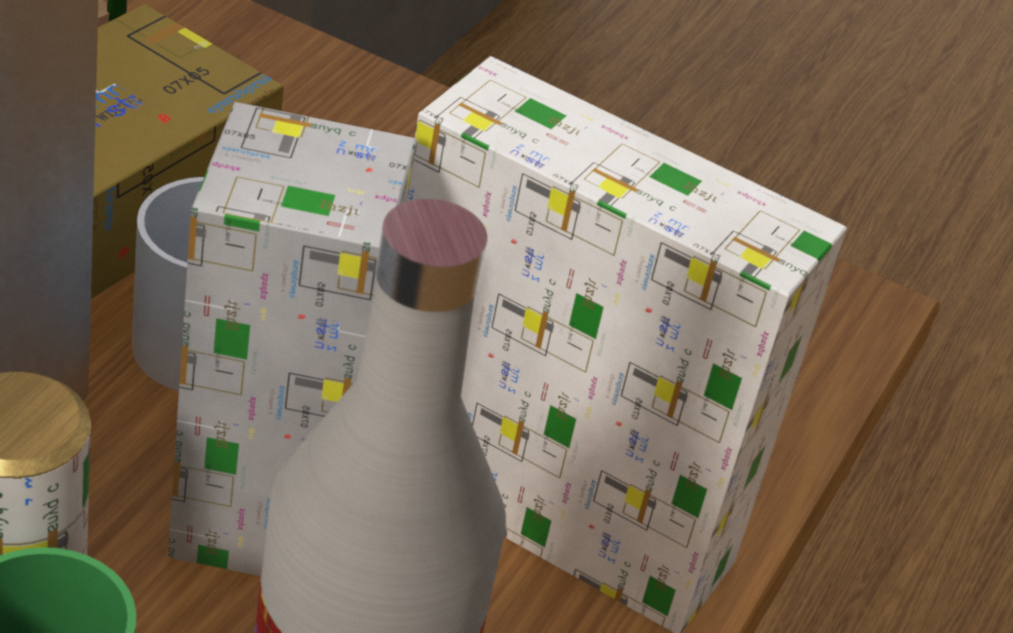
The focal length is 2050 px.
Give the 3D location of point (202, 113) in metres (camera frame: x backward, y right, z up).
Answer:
(-0.999, -0.148, 0.099)

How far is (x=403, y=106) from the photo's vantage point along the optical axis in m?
1.138

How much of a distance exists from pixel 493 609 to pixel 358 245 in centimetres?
20.5

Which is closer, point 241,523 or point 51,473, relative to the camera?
point 51,473

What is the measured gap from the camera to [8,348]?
2.640ft

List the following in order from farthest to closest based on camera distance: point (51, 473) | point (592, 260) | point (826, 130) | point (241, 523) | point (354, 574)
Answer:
point (826, 130), point (241, 523), point (592, 260), point (51, 473), point (354, 574)

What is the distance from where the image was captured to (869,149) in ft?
9.114

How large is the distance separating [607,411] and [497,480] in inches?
3.14

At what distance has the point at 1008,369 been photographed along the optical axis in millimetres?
2472

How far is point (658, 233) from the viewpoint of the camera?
770mm

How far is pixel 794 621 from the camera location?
211.5 centimetres

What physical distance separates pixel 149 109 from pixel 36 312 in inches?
7.71

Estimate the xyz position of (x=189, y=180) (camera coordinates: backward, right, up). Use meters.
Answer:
(-0.941, -0.145, 0.063)

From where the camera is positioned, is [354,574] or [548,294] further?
[548,294]

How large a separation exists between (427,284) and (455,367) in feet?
0.123

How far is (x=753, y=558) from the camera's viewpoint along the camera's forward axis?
0.921m

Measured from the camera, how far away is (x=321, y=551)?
0.626m
